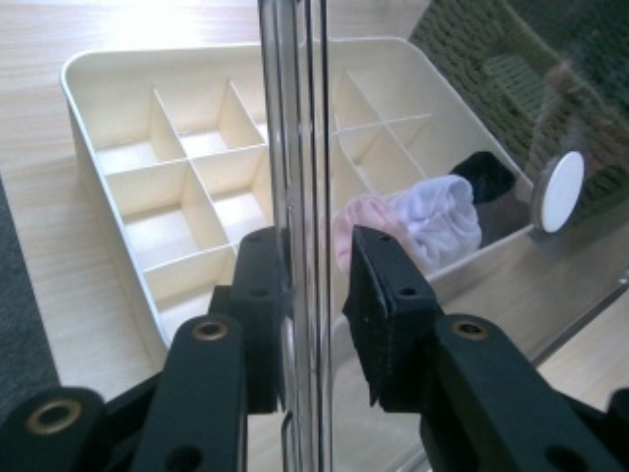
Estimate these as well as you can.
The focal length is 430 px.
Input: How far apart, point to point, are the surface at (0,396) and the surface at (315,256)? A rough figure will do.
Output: roughly 88 cm
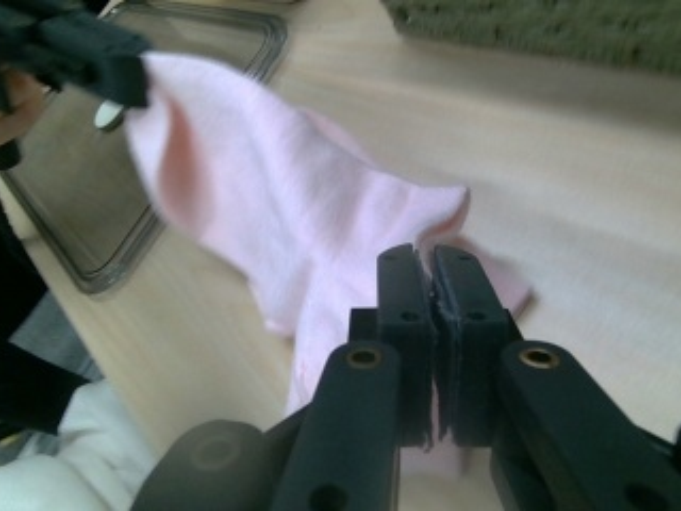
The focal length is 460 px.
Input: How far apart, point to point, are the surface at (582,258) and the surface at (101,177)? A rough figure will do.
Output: roughly 32 cm
